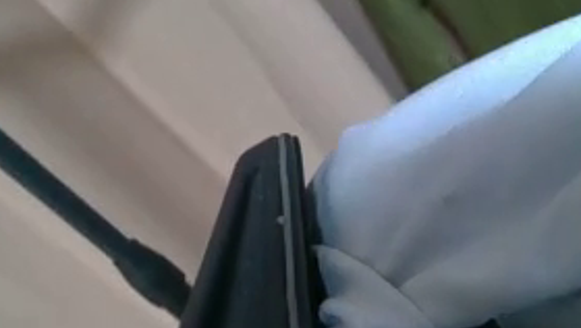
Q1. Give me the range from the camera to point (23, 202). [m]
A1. 0.669 meters

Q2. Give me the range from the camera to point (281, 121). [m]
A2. 0.716 meters

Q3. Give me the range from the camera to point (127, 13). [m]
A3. 0.625 meters

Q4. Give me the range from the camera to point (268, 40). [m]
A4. 0.601 meters

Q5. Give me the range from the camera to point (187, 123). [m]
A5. 0.712 meters

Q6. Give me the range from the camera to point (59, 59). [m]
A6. 0.624 meters

